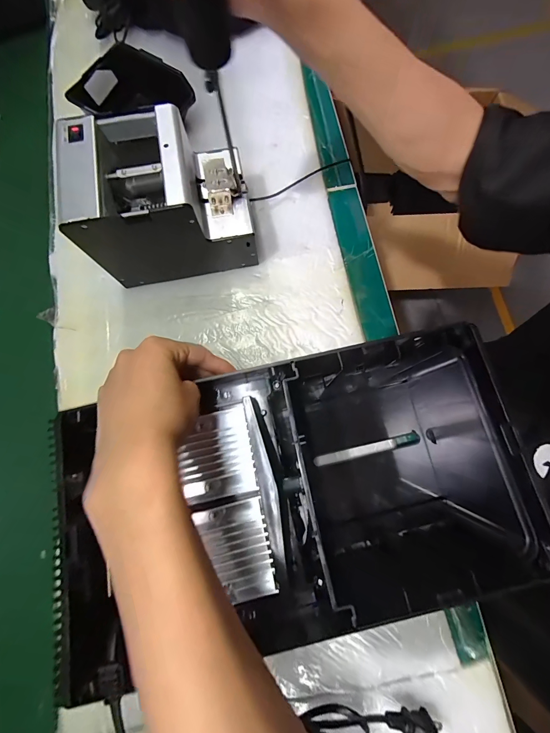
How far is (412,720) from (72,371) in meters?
0.497

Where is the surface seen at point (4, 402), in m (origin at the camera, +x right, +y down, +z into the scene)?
(-0.471, 0.055, 0.576)

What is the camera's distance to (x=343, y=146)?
449 millimetres

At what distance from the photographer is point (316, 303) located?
40.9 cm

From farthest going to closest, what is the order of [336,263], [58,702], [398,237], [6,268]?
[398,237], [6,268], [336,263], [58,702]

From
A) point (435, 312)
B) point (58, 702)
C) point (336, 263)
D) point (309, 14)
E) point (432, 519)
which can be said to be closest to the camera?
point (309, 14)

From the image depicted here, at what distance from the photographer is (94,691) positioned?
23.2 cm

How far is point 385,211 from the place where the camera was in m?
0.778

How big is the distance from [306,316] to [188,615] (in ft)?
1.042

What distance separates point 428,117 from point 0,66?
28.48 inches

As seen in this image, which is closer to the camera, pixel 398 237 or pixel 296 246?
pixel 296 246

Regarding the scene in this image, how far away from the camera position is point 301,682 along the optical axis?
1.128ft

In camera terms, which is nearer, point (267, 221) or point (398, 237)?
point (267, 221)

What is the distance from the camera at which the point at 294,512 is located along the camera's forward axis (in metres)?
0.313

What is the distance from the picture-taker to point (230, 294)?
415mm

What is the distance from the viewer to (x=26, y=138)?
54.6cm

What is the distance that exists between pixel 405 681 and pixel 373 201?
858mm

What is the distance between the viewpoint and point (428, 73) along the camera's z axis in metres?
0.229

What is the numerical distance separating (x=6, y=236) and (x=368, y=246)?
67.9cm

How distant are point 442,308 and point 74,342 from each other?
1.152 metres

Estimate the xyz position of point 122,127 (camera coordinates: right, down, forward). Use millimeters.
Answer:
(-160, -255, 315)

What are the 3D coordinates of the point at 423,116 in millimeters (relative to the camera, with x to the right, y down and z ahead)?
(123, -209, 240)

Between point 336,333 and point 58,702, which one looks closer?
point 58,702
